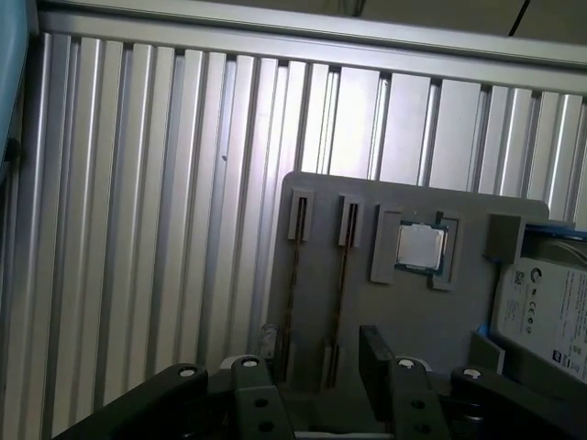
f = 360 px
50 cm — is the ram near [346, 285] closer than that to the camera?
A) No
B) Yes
B) Yes
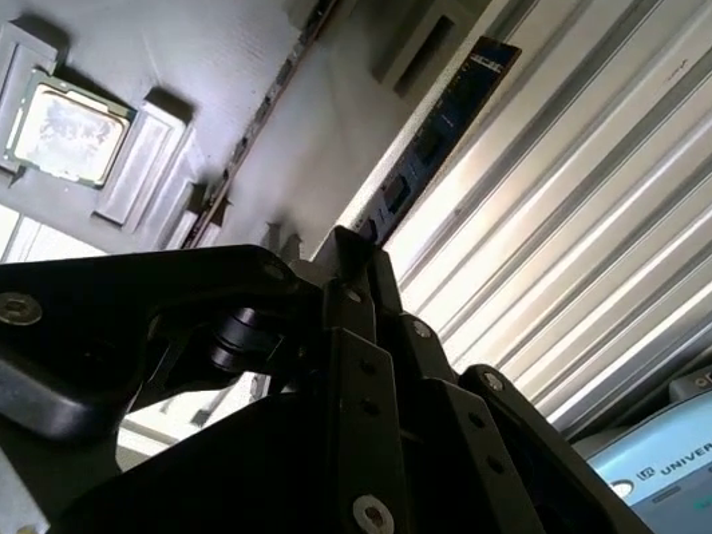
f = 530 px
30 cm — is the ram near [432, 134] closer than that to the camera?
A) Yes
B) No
A) Yes
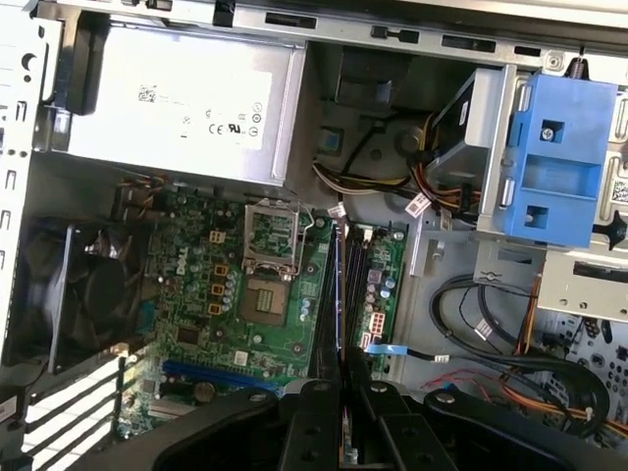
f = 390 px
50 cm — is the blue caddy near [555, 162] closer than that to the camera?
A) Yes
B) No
A) Yes
